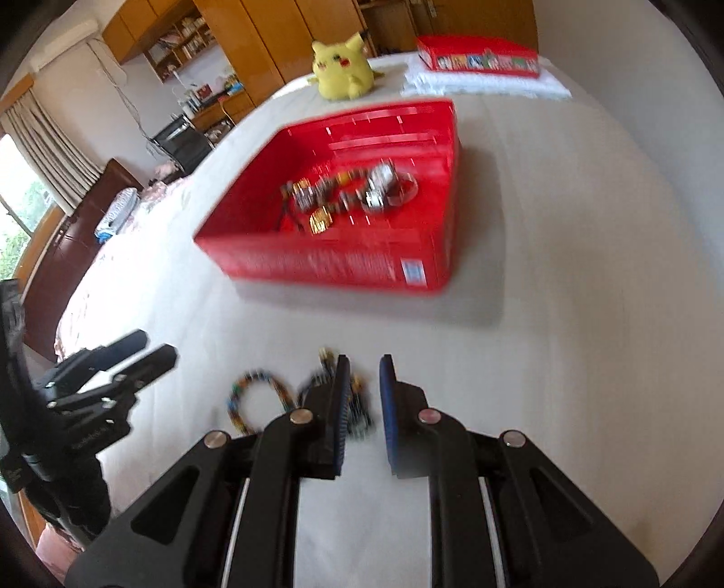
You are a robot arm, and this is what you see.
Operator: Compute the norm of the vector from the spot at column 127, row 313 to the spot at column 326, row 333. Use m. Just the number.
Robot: 0.414
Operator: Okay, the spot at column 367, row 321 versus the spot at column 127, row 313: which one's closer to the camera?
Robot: spot at column 367, row 321
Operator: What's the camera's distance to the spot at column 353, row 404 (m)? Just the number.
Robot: 0.185
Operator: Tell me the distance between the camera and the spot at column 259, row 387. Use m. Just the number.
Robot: 0.219
